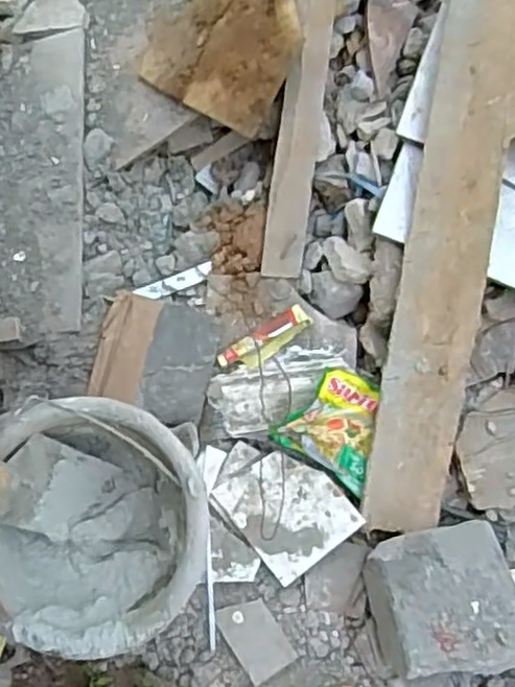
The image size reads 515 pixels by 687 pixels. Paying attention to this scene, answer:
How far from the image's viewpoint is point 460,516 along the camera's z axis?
2.966 feet

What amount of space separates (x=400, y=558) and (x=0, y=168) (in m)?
0.719

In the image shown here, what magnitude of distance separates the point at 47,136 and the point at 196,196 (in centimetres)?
21.2

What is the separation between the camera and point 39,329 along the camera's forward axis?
941 millimetres

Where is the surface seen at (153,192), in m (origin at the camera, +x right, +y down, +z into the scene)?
(-0.143, -0.200, 0.989)

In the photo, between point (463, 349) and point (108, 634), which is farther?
point (463, 349)

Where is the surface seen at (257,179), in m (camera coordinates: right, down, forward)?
(-0.003, -0.220, 1.006)

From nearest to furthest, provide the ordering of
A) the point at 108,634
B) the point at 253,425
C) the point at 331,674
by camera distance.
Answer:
the point at 108,634, the point at 331,674, the point at 253,425

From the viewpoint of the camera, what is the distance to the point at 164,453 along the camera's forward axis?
0.730m

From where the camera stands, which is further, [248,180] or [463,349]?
[248,180]

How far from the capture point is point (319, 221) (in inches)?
38.65

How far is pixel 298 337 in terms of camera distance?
0.944 metres

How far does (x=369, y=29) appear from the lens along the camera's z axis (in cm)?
96.5

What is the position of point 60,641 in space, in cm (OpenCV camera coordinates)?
(-20.0, 30.1, 70.5)

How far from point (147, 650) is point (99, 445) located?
24.8 centimetres

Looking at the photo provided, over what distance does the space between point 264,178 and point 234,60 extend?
0.157 metres

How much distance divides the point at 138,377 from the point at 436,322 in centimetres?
37.3

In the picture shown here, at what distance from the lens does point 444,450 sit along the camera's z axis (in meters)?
0.885

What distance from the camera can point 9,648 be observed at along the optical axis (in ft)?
3.239

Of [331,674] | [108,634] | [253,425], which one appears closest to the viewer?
[108,634]

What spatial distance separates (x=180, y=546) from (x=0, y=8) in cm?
74.5

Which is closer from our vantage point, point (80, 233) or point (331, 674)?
point (331, 674)

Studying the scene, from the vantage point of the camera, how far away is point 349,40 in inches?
38.20
